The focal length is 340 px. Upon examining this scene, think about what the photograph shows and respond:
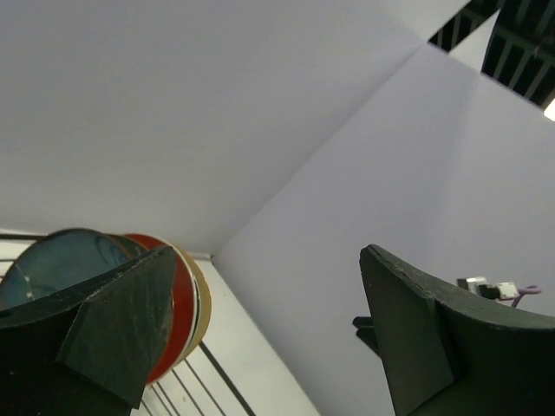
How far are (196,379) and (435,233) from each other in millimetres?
665

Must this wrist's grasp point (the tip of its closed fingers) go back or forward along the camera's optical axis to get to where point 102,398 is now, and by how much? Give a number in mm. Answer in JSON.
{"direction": "back", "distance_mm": 58}

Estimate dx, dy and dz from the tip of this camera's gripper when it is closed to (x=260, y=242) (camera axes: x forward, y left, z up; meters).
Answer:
(0.953, 0.057, -0.079)

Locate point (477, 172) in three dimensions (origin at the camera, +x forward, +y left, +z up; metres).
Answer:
(0.854, -0.501, 0.104)

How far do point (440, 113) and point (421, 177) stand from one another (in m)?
0.184

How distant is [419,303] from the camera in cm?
8.8

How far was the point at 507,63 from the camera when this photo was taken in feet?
8.492

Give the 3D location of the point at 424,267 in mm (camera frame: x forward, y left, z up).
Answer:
(878, -376, -142)

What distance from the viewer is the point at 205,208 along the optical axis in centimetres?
91.3

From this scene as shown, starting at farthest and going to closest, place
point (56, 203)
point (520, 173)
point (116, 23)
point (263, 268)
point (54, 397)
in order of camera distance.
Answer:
point (263, 268) > point (520, 173) > point (56, 203) > point (116, 23) > point (54, 397)

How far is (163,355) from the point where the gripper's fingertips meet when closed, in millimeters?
332

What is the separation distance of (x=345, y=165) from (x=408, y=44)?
1.232 feet

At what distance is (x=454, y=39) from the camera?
9.075ft

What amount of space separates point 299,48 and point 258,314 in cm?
75.6

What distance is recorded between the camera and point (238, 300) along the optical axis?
1.024m

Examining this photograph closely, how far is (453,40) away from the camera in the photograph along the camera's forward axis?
2.777 m

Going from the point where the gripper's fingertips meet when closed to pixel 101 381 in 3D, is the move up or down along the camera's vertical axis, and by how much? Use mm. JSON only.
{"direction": "down", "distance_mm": 30}

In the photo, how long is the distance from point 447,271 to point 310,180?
45.9 cm

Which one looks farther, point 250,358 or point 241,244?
point 241,244

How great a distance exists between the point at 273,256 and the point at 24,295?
0.754 meters

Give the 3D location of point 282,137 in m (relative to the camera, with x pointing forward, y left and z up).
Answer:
(0.893, -0.006, 0.199)

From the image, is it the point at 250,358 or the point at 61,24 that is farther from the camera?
the point at 250,358

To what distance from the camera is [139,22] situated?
474 mm

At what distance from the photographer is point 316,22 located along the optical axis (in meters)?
0.672

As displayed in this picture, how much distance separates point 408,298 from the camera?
95 mm

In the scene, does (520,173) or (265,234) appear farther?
(265,234)

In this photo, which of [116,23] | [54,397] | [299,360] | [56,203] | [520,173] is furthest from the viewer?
[299,360]
